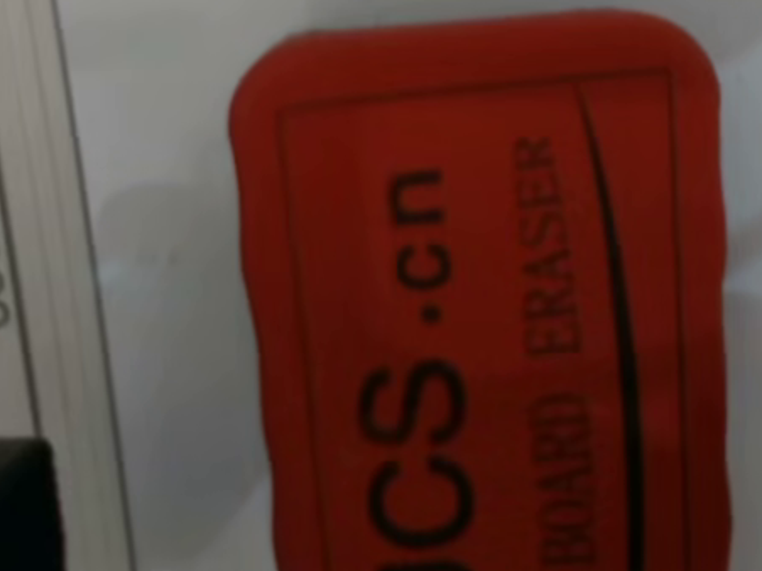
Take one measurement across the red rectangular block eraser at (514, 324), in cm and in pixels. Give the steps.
Physical size ~ 5.5 cm
Endpoints: (257, 337), (721, 314)
Size in pixels = sqrt((721 - 257)**2 + (337 - 314)**2) = 465 px
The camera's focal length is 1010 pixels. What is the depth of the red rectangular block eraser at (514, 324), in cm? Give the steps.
Distance = focal length * physical size / size in pixels = 1010 * 5.5 / 465 = 11.9 cm
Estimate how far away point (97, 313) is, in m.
0.140
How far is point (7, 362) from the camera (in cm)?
14.1
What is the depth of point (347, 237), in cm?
11.6
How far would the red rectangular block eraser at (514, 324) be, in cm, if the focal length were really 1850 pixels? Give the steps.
Distance = focal length * physical size / size in pixels = 1850 * 5.5 / 465 = 21.9 cm
